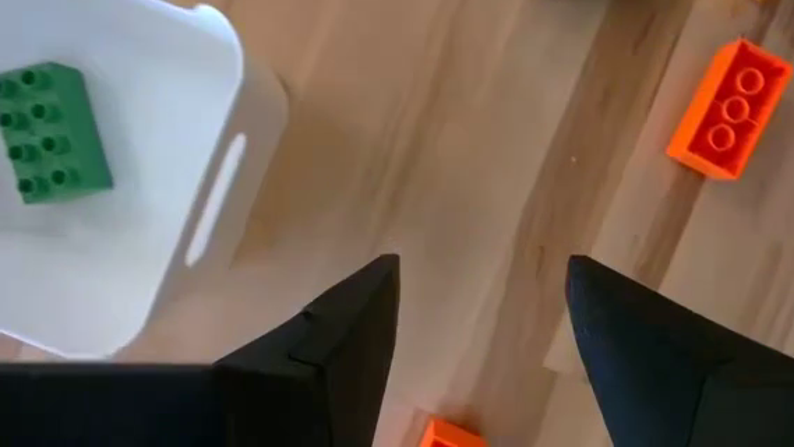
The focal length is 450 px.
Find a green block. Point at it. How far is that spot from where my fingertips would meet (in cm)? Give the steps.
Where the fingertips would meet: at (491, 278), depth ≈ 11.0 cm
Green block: at (52, 151), depth ≈ 21.6 cm
Forward = object depth - fingertip depth = 21.6 - 11.0 = 10.6 cm
Right of the fingertips ≈ -20.2 cm
Down from the fingertips ≈ -4.2 cm
Total distance = √(forward² + right² + down²) = √(10.6² + (-20.2)² + (-4.2)²) = 23.2 cm
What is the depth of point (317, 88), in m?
0.242
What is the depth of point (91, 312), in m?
0.242
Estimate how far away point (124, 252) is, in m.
0.241
